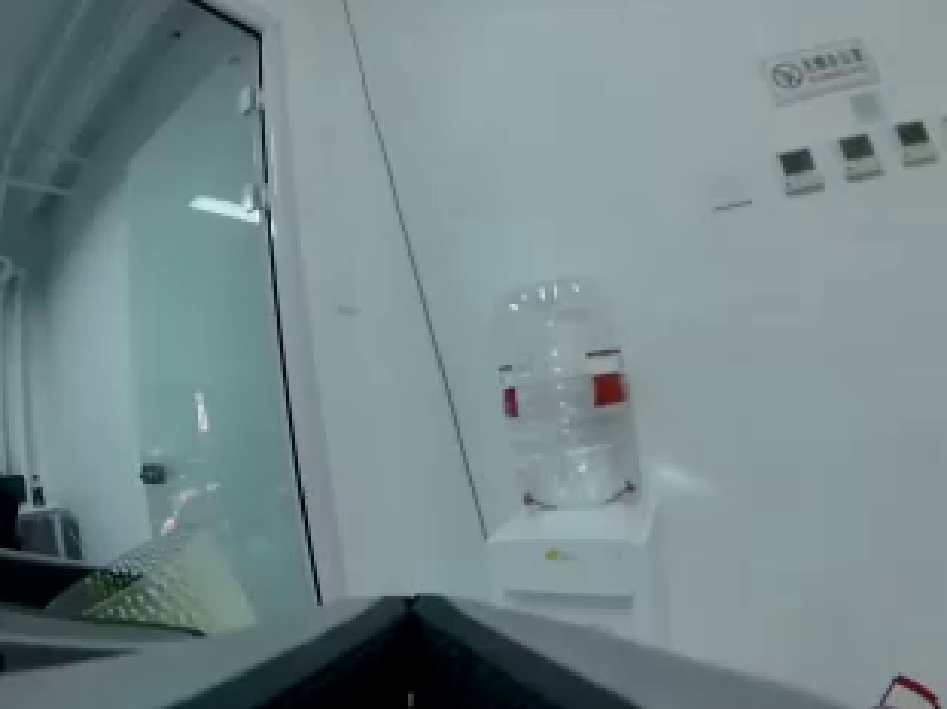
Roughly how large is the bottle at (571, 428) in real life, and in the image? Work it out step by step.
Physical span ≈ 43.4 cm
Endpoints: (546, 285), (585, 507)
Span in pixels = sqrt((585 - 546)^2 + (507 - 285)^2) = 225 px
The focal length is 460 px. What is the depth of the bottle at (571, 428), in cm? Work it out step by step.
Distance from the camera = focal length * physical span / span in pixels = 460 * 43.4 / 225 = 88.7 cm
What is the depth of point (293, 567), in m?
1.120
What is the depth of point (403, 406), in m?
1.280
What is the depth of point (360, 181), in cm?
137.1
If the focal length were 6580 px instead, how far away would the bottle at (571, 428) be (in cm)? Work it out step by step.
Distance from the camera = focal length * physical span / span in pixels = 6580 * 43.4 / 225 = 1269.2 cm
